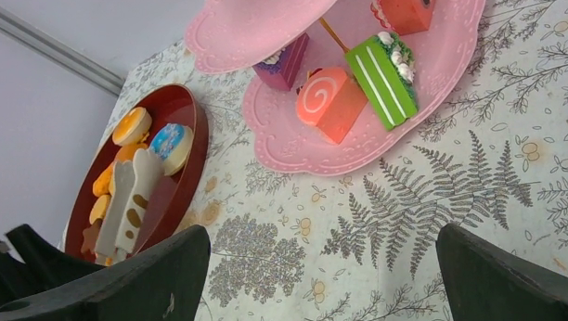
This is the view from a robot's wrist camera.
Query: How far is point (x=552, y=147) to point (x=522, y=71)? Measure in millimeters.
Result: 66 mm
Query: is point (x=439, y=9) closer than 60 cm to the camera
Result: Yes
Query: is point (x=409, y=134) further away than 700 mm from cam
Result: No
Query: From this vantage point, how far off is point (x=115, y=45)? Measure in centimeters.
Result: 80.6 cm
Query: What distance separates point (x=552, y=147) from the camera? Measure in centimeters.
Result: 22.9 cm
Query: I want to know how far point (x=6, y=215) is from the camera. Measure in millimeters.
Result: 715 mm
